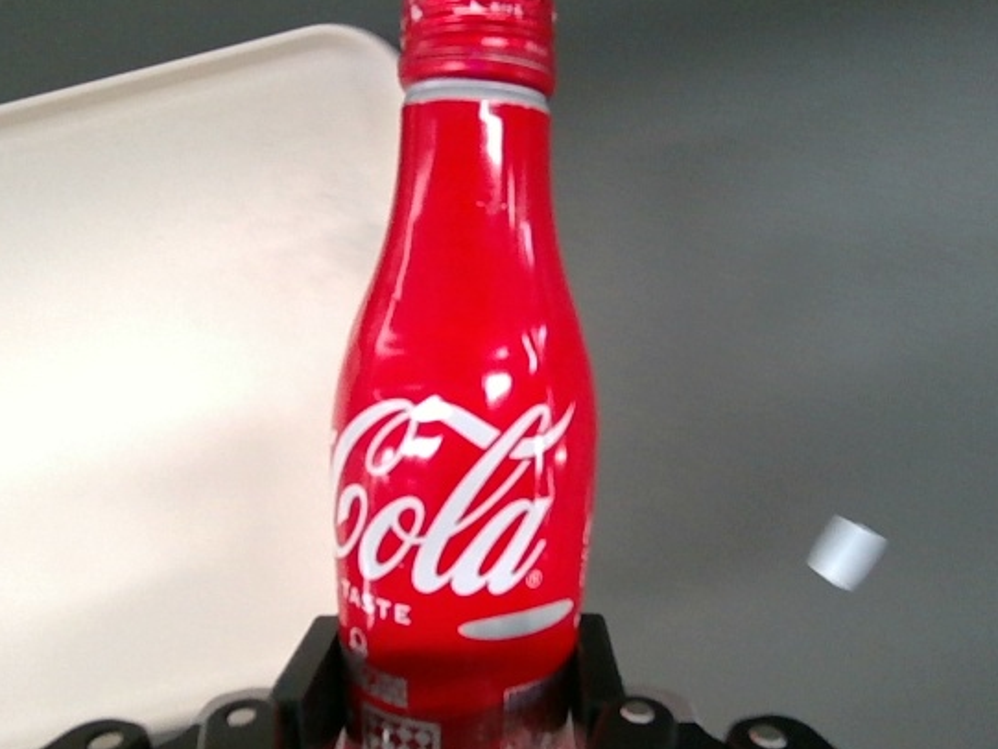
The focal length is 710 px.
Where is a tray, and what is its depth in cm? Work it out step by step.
Position in the image: (100, 408)
Opposite edges: (147, 71), (147, 724)
Apparent size = 724 - 71 = 653 px
Physical size ≈ 28.6 cm
Depth = focal length * physical size / apparent size = 710 * 28.6 / 653 = 31.1 cm
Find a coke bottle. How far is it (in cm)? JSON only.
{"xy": [462, 441], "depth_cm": 11.4}
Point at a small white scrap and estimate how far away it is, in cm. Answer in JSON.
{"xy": [845, 554], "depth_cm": 32.9}
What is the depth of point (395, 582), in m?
0.119
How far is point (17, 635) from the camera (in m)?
0.318
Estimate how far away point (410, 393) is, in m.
0.115
